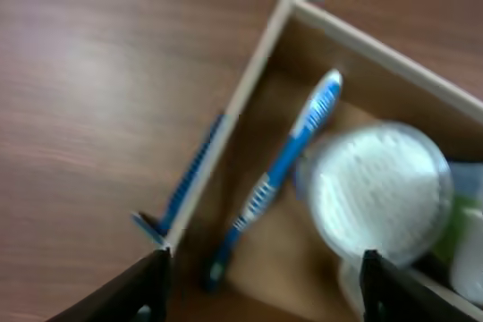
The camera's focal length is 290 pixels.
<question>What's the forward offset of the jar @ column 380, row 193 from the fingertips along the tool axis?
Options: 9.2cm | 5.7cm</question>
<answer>5.7cm</answer>
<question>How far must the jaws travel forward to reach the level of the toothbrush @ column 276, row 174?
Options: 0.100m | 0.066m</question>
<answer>0.100m</answer>
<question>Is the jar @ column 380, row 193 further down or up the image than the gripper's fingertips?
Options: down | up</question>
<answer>up</answer>
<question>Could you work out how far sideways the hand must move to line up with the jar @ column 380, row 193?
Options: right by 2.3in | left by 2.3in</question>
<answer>right by 2.3in</answer>
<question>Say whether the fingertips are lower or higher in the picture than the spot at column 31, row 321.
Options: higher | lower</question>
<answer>higher</answer>
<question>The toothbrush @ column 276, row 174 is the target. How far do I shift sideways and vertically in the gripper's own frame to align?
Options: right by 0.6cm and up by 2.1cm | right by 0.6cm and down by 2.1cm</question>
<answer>right by 0.6cm and down by 2.1cm</answer>
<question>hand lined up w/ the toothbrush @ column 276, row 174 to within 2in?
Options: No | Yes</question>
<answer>Yes</answer>
